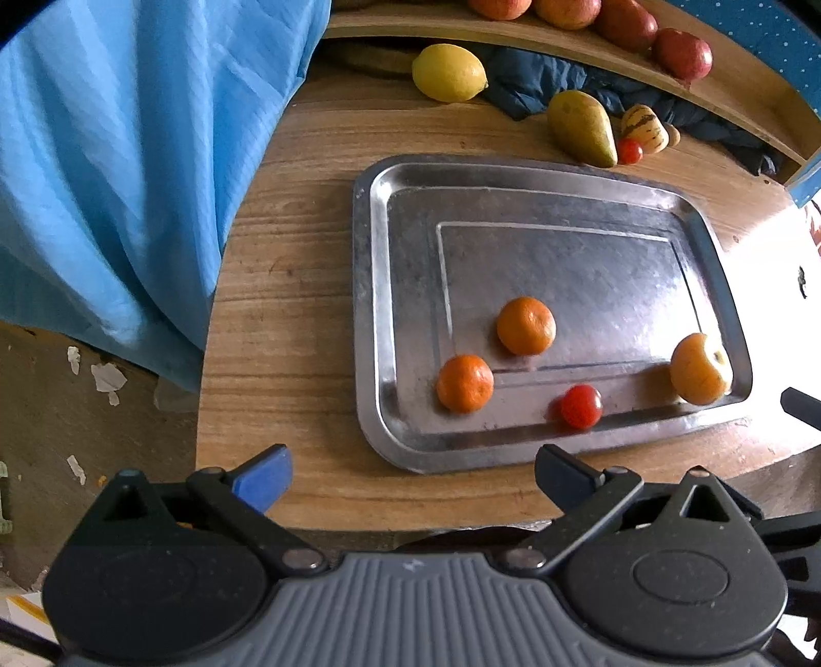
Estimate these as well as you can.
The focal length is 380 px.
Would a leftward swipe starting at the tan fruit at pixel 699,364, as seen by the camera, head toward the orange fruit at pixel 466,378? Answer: yes
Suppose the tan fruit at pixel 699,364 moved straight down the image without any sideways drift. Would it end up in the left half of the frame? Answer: no
